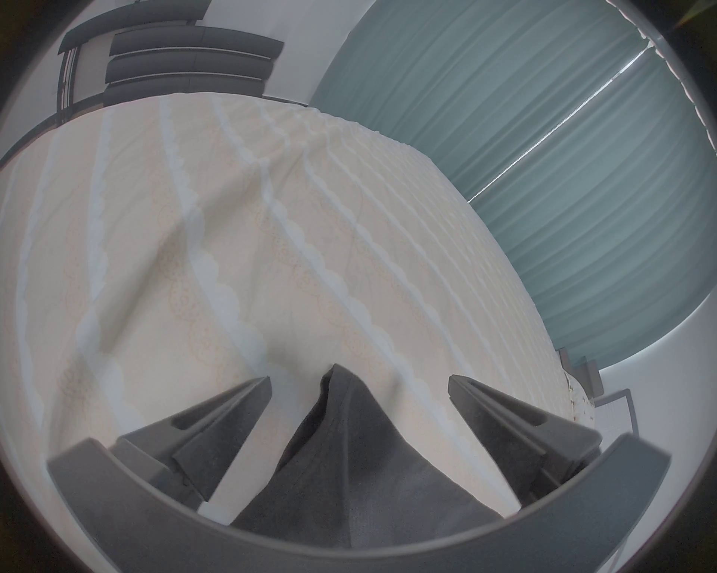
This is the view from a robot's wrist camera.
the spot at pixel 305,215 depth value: 16.5 centimeters
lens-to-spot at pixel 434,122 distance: 98.1 centimeters
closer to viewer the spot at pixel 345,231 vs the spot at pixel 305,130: The spot at pixel 345,231
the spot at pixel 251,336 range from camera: 9.8 centimeters
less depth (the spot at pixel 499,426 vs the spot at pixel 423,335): The spot at pixel 499,426
